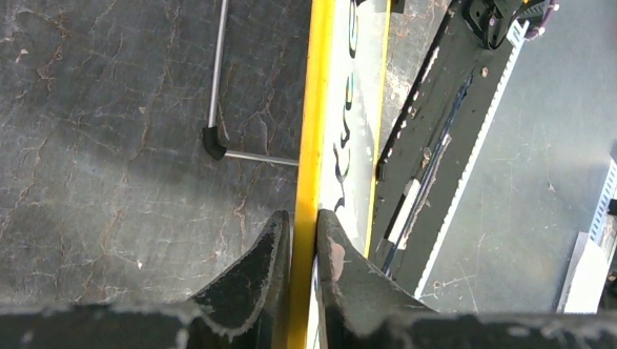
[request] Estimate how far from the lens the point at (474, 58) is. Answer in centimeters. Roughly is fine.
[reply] 51
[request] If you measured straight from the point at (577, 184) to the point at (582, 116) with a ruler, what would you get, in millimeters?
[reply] 104
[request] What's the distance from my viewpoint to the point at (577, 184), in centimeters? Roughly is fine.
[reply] 69
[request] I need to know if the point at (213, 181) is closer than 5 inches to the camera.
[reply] Nope.
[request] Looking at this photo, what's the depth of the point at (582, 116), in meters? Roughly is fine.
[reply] 0.68
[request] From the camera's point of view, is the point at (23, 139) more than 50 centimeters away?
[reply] Nope.
